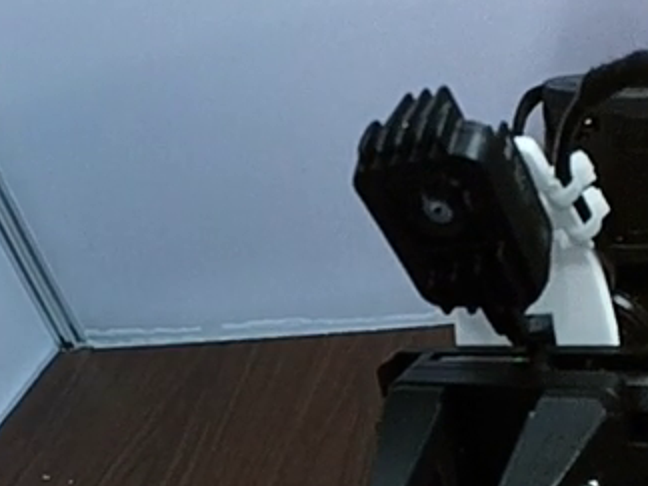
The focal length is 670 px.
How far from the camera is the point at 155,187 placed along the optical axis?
0.739 meters

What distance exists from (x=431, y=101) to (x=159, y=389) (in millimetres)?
610

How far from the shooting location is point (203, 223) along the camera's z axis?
748mm

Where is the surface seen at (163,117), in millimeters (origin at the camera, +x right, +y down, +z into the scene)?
(-168, -135, 692)

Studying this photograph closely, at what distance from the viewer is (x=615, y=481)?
0.503ft

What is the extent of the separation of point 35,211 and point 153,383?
0.925 ft

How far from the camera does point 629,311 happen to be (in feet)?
0.731

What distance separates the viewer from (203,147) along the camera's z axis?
700 mm

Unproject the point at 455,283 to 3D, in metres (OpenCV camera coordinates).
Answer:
(0.033, 0.010, 0.168)

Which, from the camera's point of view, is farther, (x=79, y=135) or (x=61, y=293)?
(x=61, y=293)

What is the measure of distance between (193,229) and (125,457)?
0.887 feet

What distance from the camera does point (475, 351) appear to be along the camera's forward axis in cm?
19.9

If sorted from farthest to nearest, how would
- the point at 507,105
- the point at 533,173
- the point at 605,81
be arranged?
the point at 507,105, the point at 533,173, the point at 605,81

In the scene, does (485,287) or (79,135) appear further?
(79,135)

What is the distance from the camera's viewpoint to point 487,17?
56.6cm

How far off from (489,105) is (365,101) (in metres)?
0.117

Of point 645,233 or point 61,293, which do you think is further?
point 61,293

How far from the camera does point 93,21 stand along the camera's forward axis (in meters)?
0.652

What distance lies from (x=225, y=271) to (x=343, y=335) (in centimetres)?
16.9

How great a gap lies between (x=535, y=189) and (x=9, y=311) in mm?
785

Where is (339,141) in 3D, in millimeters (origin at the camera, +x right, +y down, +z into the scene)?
(16, -100, 659)

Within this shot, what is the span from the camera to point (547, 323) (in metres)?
0.185

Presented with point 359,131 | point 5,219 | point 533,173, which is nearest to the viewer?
point 533,173
